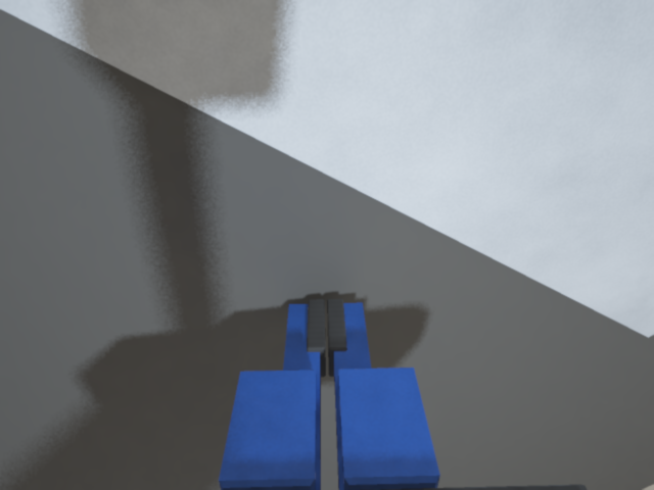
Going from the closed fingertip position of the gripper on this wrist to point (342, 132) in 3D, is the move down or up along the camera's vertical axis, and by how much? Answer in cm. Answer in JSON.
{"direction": "up", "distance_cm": 5.4}

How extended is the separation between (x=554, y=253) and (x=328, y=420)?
0.137 m

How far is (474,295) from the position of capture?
6.90 inches

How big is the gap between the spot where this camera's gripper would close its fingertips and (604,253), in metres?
0.113

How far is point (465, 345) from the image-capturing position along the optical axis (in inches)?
7.89

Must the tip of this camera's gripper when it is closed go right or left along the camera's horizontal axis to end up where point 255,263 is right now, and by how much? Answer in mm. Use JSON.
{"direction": "left", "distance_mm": 23}

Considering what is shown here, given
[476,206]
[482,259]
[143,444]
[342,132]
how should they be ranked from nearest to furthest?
1. [342,132]
2. [476,206]
3. [482,259]
4. [143,444]

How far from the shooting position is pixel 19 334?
0.460 feet

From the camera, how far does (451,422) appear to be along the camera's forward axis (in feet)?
0.842

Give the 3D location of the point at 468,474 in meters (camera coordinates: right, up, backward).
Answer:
(0.109, -0.176, -0.330)

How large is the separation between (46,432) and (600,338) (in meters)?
0.264

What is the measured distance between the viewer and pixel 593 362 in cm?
24.0

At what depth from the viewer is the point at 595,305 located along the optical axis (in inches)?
7.68

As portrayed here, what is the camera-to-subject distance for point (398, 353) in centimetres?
19.4

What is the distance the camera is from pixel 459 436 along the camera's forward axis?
275 millimetres

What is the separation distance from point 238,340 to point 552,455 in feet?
1.001

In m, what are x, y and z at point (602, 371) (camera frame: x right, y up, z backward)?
(0.160, -0.073, -0.250)

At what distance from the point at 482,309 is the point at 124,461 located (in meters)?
0.186

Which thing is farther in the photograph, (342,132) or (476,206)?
(476,206)

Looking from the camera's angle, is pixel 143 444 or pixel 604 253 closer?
pixel 604 253

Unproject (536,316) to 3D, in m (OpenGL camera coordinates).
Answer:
(0.096, -0.033, -0.196)

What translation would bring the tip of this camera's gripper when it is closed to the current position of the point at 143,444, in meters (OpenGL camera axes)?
(-0.086, -0.070, -0.049)

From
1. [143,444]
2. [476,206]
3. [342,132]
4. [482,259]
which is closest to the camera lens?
[342,132]

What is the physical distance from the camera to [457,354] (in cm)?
20.5

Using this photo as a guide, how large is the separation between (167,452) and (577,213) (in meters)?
0.212

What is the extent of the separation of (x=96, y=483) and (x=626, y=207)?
271 mm
